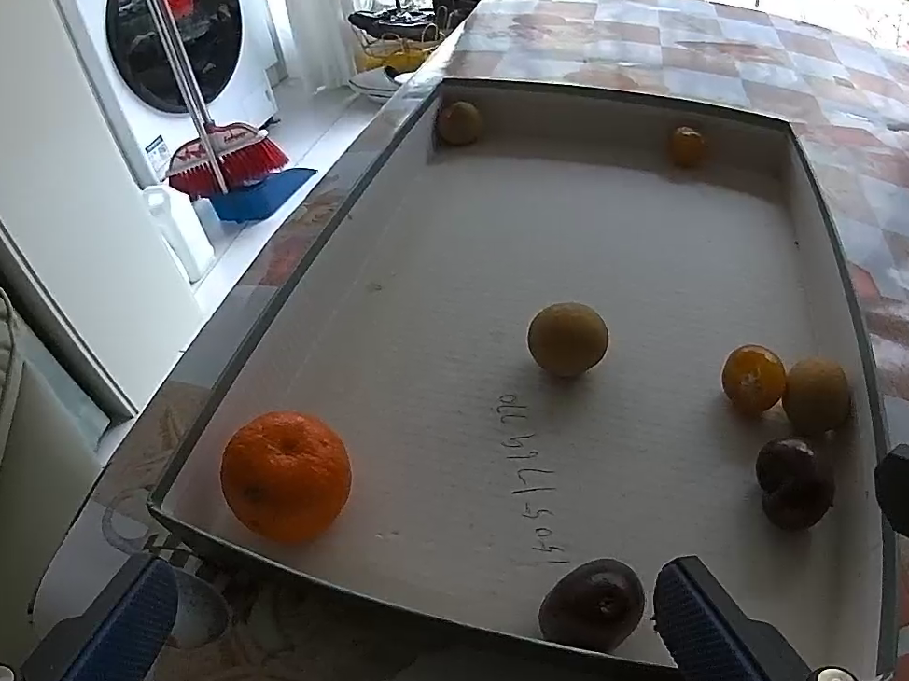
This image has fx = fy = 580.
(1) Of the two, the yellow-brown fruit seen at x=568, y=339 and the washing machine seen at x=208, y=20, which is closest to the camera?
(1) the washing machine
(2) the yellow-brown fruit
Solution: 2
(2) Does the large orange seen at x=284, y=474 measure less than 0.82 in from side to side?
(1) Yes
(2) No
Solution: 2
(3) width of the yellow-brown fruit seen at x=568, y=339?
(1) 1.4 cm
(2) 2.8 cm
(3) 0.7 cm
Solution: 2
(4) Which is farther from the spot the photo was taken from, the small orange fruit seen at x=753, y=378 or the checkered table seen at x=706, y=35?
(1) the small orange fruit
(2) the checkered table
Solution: 2
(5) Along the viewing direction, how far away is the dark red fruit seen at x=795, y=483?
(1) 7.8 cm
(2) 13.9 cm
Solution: 2
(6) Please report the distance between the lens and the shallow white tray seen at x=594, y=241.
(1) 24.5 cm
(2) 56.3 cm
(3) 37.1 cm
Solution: 1
